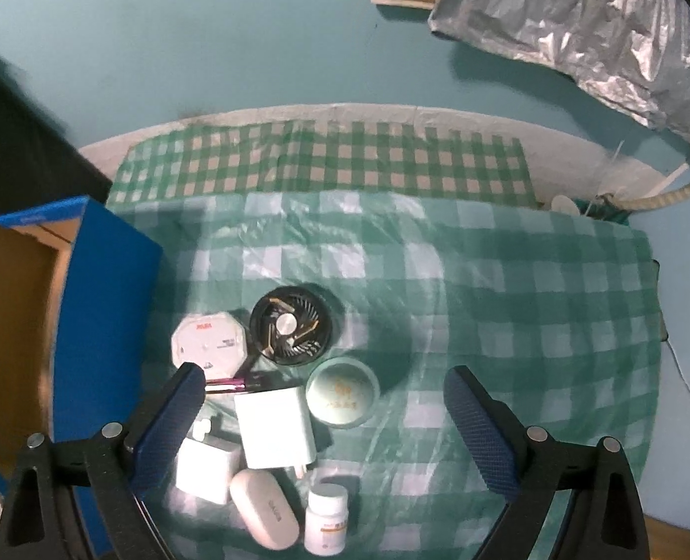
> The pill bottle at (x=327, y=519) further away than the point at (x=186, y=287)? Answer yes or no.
no
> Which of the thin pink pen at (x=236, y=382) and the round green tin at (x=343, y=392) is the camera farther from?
the thin pink pen
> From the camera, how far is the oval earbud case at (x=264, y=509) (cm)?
17.2 cm
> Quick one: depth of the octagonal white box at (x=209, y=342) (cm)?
21.9 cm
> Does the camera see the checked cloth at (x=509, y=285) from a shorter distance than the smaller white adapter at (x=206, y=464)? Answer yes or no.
no
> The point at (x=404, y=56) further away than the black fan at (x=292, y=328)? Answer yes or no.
yes
